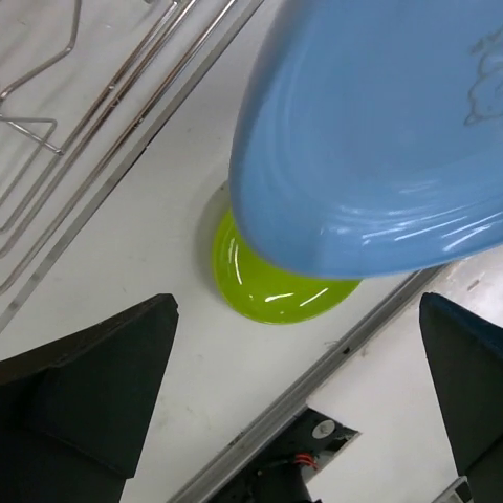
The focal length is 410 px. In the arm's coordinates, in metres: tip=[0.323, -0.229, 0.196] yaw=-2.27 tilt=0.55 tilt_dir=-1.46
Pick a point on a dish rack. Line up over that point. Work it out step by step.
Dish rack: pixel (79, 79)
Where the gripper would land: (205, 169)
Error right in the image ≈ -0.066 m
Error up in the image ≈ 0.065 m
Image right, in the arm's axes = (cos(yaw), sin(yaw)) = (cos(-2.27), sin(-2.27)) = (-0.644, -0.765)
Image up, in the arm's axes = (-sin(yaw), cos(yaw)) = (0.765, -0.644)
Move = error right * image right + error up * image up = -0.066 * (-0.644, -0.765) + 0.065 * (0.765, -0.644) = (0.092, 0.009) m
Goal = tip + move = (0.323, -0.229) + (0.092, 0.009) = (0.415, -0.220) m
Length of the move = sqrt(0.092^2 + 0.009^2) = 0.092 m
Lined up before the move (within 0.02 m)? 0.092 >= 0.02, so no
